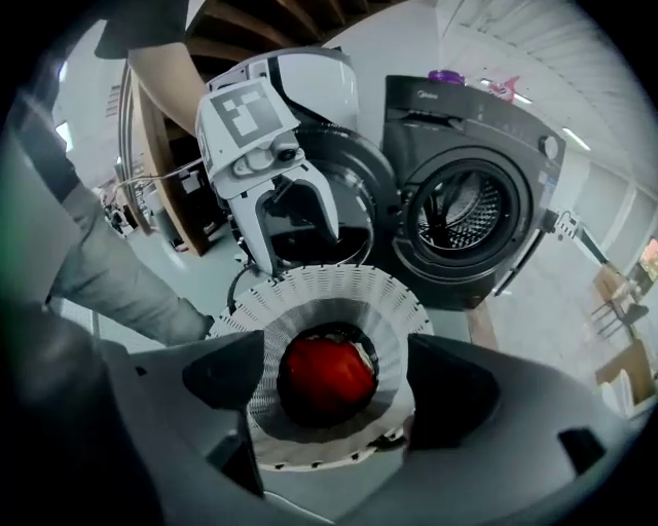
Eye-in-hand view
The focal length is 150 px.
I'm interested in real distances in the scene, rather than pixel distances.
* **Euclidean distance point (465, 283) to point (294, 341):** 720 mm
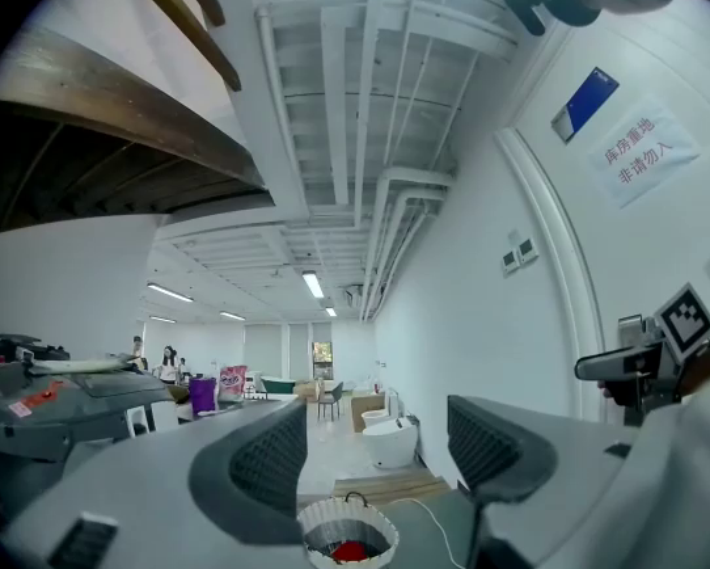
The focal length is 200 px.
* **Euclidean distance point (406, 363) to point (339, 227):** 1982 mm
